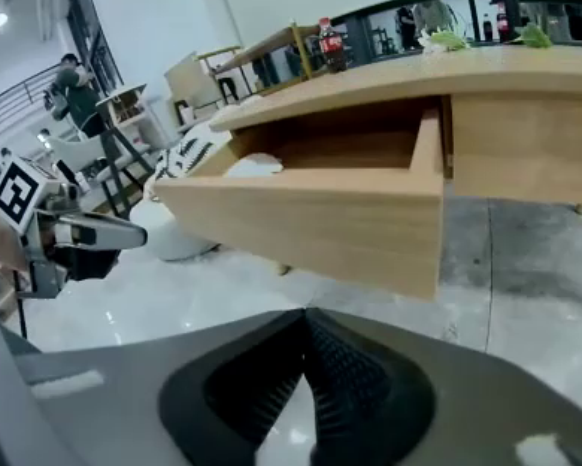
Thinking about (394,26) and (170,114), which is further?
(170,114)

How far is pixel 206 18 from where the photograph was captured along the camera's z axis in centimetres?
117.6

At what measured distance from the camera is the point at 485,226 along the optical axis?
19.81 inches

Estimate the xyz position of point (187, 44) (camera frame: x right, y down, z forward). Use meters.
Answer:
(-0.926, -1.560, 1.438)

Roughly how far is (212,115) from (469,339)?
1563mm

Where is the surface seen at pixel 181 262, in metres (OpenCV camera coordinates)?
(-0.440, 0.125, 0.879)

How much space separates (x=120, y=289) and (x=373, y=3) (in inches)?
73.96

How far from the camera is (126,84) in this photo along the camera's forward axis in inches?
98.06

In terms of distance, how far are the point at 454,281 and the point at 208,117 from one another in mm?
1475

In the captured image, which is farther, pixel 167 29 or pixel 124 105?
pixel 124 105

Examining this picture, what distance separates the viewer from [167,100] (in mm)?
2080

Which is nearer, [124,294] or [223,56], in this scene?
[124,294]

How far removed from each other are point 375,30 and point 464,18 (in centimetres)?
56.7

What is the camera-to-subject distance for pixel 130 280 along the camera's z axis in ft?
2.913

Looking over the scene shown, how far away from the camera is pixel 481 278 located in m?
0.421

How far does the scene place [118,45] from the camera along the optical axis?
1975 millimetres

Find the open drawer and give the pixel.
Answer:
[326,199]

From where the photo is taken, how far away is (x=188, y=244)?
807 mm
